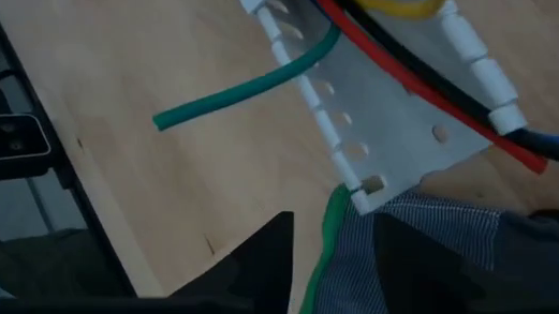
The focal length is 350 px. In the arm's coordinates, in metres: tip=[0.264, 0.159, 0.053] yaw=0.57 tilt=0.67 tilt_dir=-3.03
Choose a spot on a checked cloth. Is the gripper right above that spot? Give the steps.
Checked cloth: at (458, 226)
Where the gripper would land: (392, 203)
Offset right in the picture ≈ 0.029 m
Offset up in the picture ≈ -0.003 m
Picture right, in the arm's axes = (cos(yaw), sin(yaw)) = (cos(0.57), sin(0.57)) = (0.842, 0.540)
Picture up, in the arm's axes = (-sin(yaw), cos(yaw)) = (-0.540, 0.842)
Move = offset right × picture right + offset up × picture up = 0.029 × (0.842, 0.540) + (-0.003) × (-0.540, 0.842) = (0.026, 0.013) m
Target = tip + move = (0.264, 0.159) + (0.026, 0.013) = (0.290, 0.172) m
Distance to move = √(0.026² + 0.013²) = 0.029 m
Lined up (within 0.02 m)? 0.029 ≥ 0.02, so no
